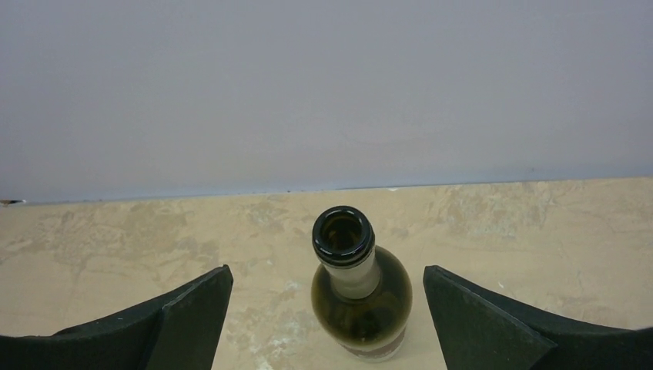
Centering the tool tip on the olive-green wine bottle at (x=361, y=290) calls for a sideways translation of 19 mm right.
